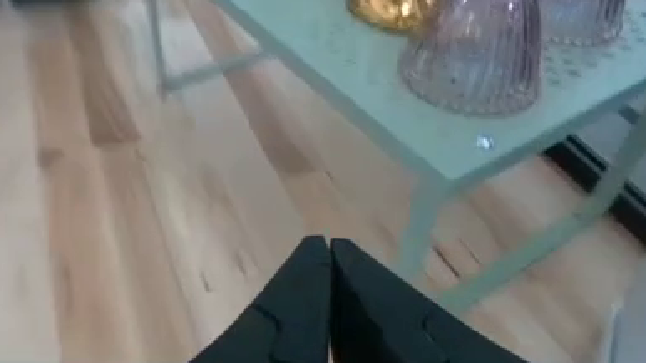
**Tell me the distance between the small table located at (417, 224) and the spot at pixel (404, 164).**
Around 2.8 cm.

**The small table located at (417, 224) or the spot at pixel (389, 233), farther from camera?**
The spot at pixel (389, 233).

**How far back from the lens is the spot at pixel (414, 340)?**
Around 6.6 cm.

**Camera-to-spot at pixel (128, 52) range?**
Around 52.7 cm.

